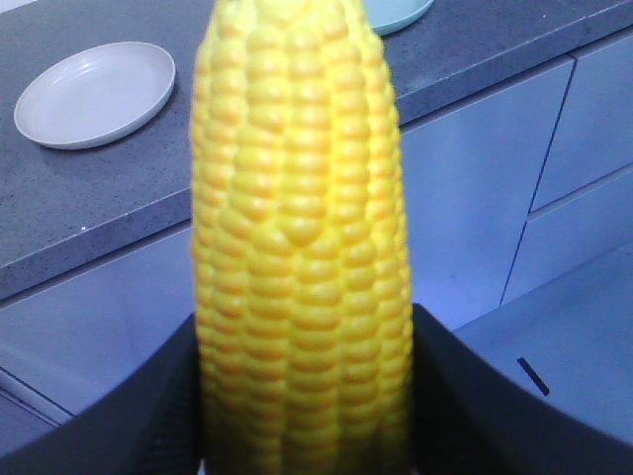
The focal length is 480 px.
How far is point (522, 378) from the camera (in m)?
1.163
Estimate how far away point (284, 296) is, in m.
0.087
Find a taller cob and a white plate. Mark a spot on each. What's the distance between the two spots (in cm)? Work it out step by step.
Taller cob: at (300, 246), depth ≈ 8.6 cm
White plate: at (102, 93), depth ≈ 63.8 cm
Gap across the image ≈ 30.9 cm
Depth gap = 63.8 - 8.6 = 55.2 cm
Total distance = √(gap across the image² + depth gap²) = √(30.9² + 55.2²) = 63.3 cm
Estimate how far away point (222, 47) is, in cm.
9.0
